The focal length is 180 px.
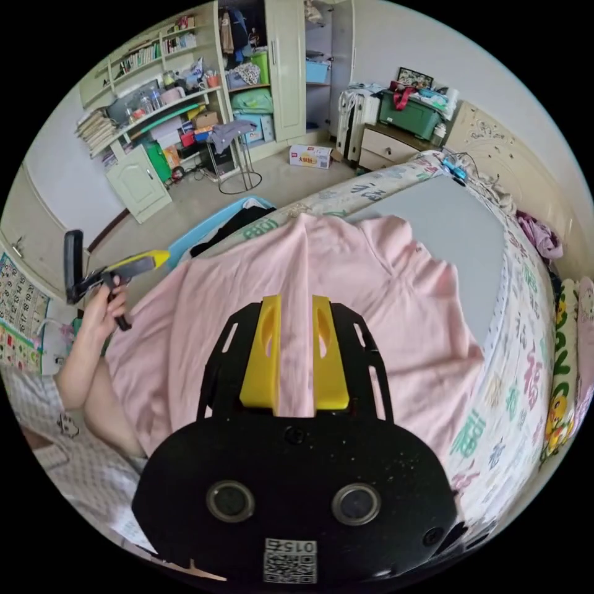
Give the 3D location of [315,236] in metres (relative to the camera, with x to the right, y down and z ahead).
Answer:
(0.038, -0.149, 0.371)

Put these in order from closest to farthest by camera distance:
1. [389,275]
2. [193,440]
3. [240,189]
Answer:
1. [193,440]
2. [389,275]
3. [240,189]

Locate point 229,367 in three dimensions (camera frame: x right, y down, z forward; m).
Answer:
(-0.030, 0.028, 0.072)

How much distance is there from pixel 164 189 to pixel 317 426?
206.6 centimetres

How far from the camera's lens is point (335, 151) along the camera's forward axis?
135.7 cm

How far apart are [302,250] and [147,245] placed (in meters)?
1.56

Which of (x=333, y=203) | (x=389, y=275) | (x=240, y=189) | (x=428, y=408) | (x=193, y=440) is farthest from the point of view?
(x=240, y=189)

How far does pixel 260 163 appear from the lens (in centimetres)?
151.2

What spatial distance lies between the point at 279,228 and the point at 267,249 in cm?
7.6

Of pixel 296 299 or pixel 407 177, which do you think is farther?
pixel 407 177

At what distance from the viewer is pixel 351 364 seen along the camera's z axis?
0.07m

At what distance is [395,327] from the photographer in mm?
286

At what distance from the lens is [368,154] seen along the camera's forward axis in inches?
45.18

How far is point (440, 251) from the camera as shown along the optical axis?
0.38 meters

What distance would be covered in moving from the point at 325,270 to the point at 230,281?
7.31 inches

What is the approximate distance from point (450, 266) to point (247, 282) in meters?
0.47

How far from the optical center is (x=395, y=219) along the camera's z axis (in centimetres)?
35.9

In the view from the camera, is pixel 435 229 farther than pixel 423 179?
No

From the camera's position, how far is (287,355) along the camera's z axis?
0.854 ft

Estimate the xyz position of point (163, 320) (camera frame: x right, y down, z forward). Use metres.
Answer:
(-0.272, 0.033, 0.292)

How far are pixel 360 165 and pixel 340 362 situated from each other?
6.254 ft

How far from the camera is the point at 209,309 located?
293 millimetres

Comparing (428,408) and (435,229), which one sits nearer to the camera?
(428,408)
